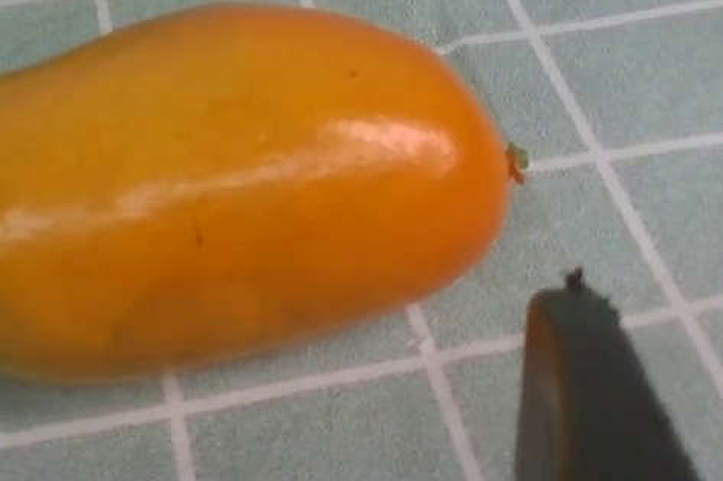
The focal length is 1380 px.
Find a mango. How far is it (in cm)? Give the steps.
Location: (155, 205)
Edges: (133, 25), (229, 360)
Size in the image = √((229 - 133)² + (360 - 25)²) = 348 px
Physical size ≈ 6.2 cm
Distance = focal length × physical size / size in the image = 1380 × 6.2 / 348 = 24.6 cm
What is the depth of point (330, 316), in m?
0.24
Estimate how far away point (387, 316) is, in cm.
25.9
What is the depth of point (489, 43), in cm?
31.1
